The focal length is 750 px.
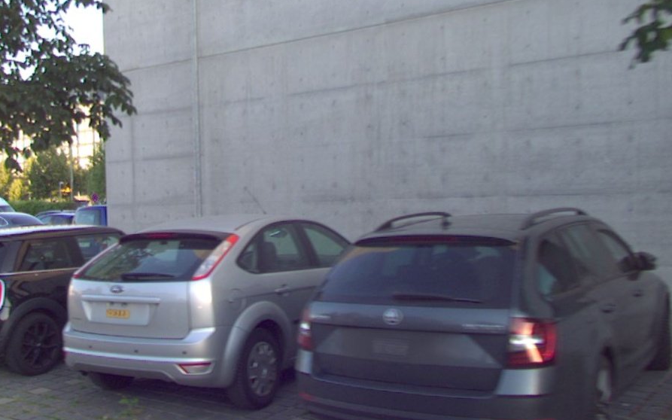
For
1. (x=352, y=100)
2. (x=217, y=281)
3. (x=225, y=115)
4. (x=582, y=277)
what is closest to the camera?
(x=582, y=277)

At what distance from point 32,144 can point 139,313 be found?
4346 millimetres

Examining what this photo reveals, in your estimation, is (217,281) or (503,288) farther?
(217,281)

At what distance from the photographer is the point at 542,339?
3995 mm

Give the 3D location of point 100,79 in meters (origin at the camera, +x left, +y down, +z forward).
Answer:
(3.16, -1.72, 9.78)

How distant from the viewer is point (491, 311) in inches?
160

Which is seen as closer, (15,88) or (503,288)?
(503,288)

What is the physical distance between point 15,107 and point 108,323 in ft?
14.5

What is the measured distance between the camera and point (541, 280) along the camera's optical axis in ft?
13.9

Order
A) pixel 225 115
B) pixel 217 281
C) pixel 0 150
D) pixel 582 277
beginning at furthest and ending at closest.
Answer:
1. pixel 225 115
2. pixel 0 150
3. pixel 217 281
4. pixel 582 277

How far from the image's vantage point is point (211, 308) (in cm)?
534

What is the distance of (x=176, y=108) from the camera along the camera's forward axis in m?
14.3

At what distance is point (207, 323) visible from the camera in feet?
17.6

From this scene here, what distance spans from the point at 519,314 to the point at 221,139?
33.9ft

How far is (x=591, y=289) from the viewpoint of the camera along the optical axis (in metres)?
4.78

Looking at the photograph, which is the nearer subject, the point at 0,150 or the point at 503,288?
the point at 503,288

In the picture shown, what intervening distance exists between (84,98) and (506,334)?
7.44 metres

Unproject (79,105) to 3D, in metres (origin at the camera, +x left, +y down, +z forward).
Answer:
(3.61, -1.44, 10.17)

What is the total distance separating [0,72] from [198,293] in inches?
181

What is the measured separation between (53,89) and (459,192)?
602cm

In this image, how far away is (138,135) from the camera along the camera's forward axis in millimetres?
14694

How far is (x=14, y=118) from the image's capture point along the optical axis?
9133 millimetres

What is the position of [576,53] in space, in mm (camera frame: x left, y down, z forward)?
(-3125, -2012, 10696)
